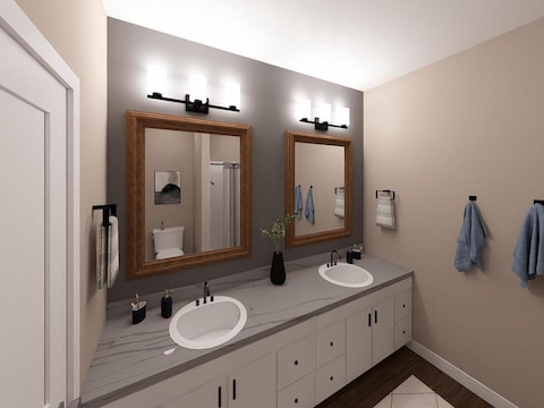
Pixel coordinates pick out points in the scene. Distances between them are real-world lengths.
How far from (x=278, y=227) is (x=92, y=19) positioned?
1634 millimetres

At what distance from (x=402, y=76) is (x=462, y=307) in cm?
203

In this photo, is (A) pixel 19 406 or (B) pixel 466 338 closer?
(A) pixel 19 406

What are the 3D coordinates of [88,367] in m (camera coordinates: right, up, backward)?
(-0.81, -0.72, -1.03)

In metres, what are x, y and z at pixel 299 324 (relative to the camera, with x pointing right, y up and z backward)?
(0.17, -0.74, -1.47)

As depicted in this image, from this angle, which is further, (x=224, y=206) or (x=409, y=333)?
(x=409, y=333)

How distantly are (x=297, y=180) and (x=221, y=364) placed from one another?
1.49 meters

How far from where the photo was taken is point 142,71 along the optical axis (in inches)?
58.7

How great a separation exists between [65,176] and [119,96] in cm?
84

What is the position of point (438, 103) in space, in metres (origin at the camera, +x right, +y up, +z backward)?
(1.35, 0.82, -1.99)

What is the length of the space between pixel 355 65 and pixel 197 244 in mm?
1951

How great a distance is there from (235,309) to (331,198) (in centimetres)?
140

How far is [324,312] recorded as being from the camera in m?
1.60

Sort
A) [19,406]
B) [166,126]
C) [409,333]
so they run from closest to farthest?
[19,406] < [166,126] < [409,333]

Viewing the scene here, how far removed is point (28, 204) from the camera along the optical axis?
25.0 inches

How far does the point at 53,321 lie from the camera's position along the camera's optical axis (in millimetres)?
744

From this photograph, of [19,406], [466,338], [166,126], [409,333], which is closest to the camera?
[19,406]

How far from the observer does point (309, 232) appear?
7.42 ft

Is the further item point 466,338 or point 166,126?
point 466,338

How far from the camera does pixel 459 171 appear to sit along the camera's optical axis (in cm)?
189

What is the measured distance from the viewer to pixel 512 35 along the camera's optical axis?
1.59m

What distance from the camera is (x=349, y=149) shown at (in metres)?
2.47

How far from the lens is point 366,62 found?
2009 mm
